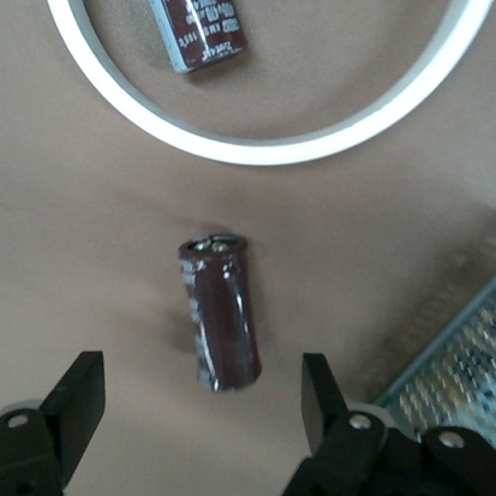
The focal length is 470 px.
Quick check: fingertips to the dark maroon electrolytic capacitor at column 215, row 262, along the approach axis, how far (centimetres)? Format: JSON
=> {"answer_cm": 2.6}
For the hand to aim right at the dark maroon electrolytic capacitor at column 215, row 262, up or down according to its camera? Format: JSON
=> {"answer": "up"}
Looking at the image, how far left or right of the fingertips is the dark maroon electrolytic capacitor at column 215, row 262 (centimetres)? Format: JSON Positive means right.
=> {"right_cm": 0.4}
